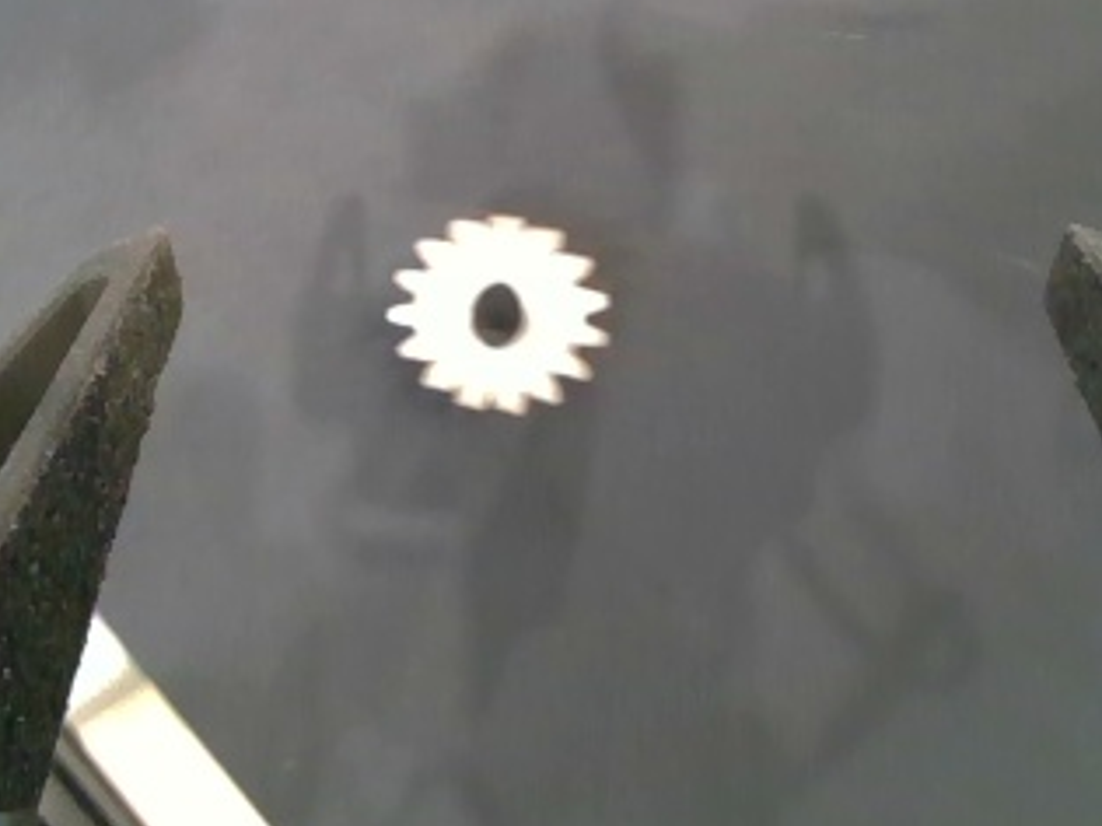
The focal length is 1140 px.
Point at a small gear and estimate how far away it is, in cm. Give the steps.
Position in the image: (498, 309)
Edge pixels: (390, 315), (589, 315)
Apparent size = 589 − 390 = 199 px
Actual size ≈ 4.2 cm
Distance = focal length × actual size / apparent size = 1140 × 4.2 / 199 = 24.1 cm
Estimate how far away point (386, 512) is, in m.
0.275
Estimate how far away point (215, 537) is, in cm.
28.0
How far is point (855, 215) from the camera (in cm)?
25.2
